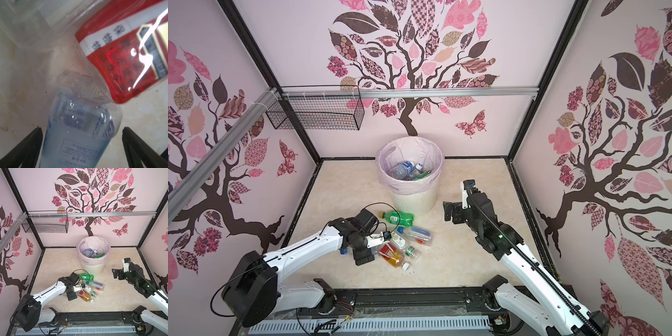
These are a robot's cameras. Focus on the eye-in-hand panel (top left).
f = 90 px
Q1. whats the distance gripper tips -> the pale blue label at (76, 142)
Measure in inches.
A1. 0.9 in

